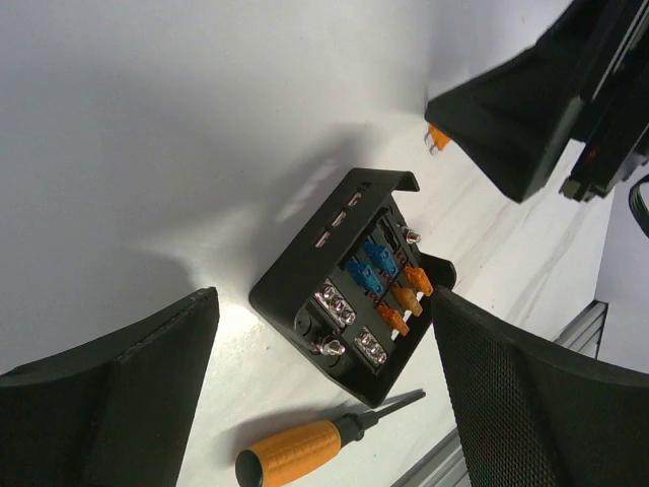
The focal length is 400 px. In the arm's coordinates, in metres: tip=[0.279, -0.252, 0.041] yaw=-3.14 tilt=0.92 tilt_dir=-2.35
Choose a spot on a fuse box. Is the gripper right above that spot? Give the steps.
Fuse box: pixel (351, 304)
Spot straight below the gripper: (296, 287)
Error right in the image: about 0.030 m
Error up in the image: about -0.016 m
Image right, in the arm's axes = (cos(yaw), sin(yaw)) = (cos(-3.14), sin(-3.14)) = (-1.000, -0.002)
Image up, in the arm's axes = (-sin(yaw), cos(yaw)) = (0.002, -1.000)
Move = error right * image right + error up * image up = 0.030 * (-1.000, -0.002) + (-0.016) * (0.002, -1.000) = (-0.030, 0.016) m
Goal = tip + move = (0.279, -0.252) + (-0.030, 0.016) = (0.249, -0.236) m
Length of the move = sqrt((-0.030)^2 + 0.016^2) = 0.034 m
Lined up (within 0.02 m)? 0.034 >= 0.02, so no
